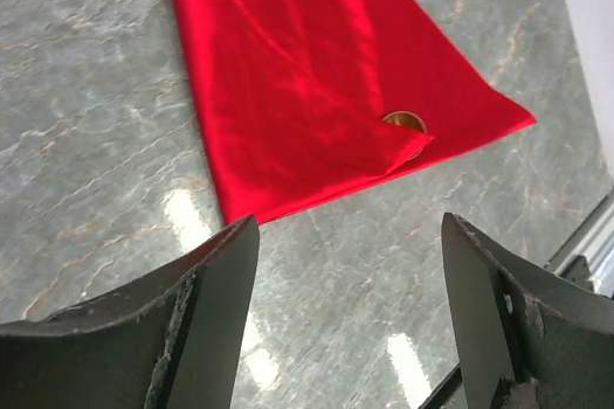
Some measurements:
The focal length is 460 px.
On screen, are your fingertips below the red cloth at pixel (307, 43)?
yep
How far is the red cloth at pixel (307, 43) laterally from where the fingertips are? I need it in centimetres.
3.9 cm left
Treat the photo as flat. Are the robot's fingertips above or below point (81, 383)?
above
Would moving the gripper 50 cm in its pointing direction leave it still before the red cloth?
nope
